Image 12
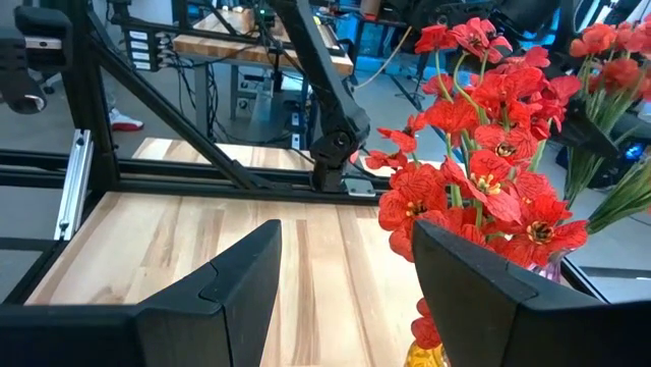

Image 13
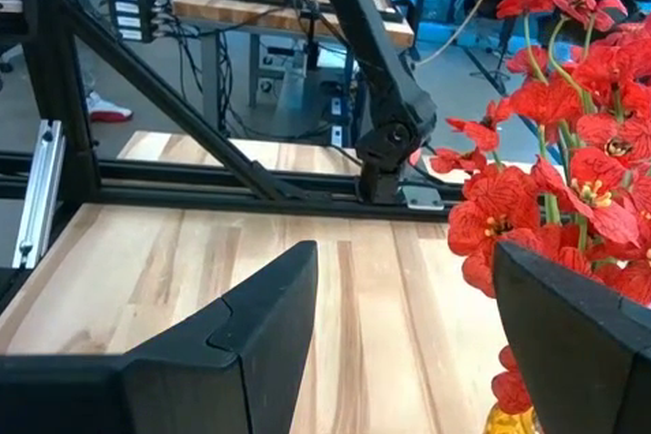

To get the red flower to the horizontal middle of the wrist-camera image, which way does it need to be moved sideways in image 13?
left
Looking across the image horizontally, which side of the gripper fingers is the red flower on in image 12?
right
